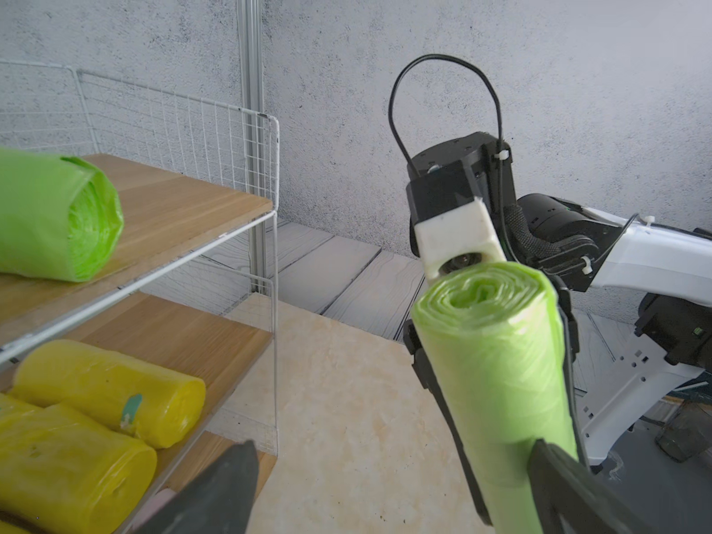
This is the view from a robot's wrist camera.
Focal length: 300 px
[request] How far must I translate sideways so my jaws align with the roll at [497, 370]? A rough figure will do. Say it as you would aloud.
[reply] right thirty-two millimetres
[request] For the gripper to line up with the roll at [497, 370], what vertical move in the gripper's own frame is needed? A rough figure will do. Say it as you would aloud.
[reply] up twenty-nine millimetres
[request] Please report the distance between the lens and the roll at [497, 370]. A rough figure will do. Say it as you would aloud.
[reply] eighty-five millimetres
